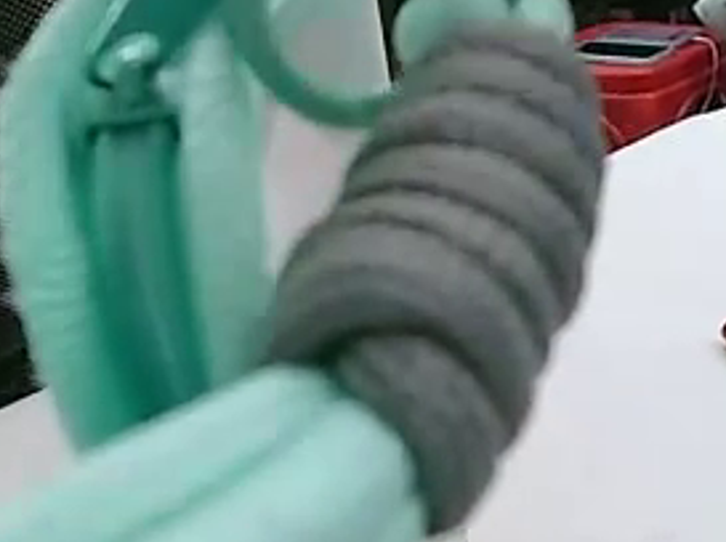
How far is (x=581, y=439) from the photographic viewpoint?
34.1cm

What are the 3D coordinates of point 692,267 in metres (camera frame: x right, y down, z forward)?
(0.109, -0.001, 0.404)

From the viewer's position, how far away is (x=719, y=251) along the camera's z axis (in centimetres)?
41.0

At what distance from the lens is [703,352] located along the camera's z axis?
36.3 centimetres

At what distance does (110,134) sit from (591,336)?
0.28m

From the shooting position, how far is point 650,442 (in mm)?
333

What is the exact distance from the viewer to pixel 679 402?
1.135 feet

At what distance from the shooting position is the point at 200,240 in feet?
0.41

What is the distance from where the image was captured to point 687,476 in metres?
0.32

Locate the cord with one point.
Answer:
[453,248]

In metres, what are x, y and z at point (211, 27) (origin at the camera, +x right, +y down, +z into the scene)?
(-0.016, -0.025, 0.126)

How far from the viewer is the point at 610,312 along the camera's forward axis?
15.41 inches

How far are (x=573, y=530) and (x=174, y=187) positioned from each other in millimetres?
214
